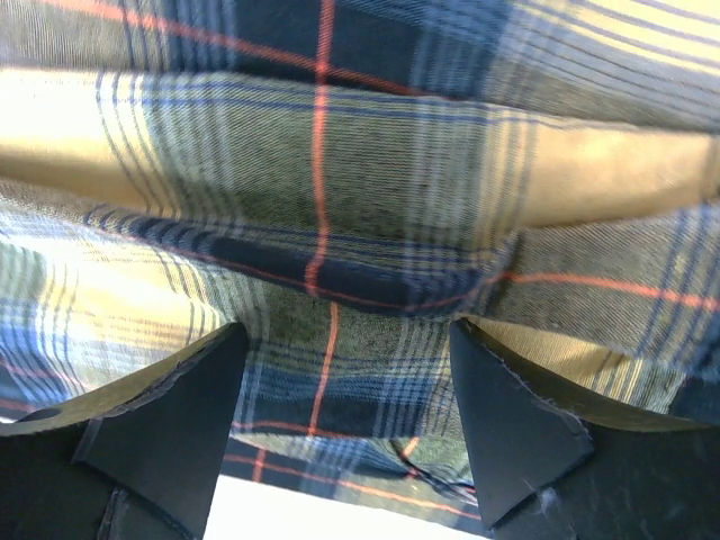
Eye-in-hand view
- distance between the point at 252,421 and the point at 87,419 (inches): 3.7
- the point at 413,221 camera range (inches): 5.1
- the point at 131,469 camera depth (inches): 3.0
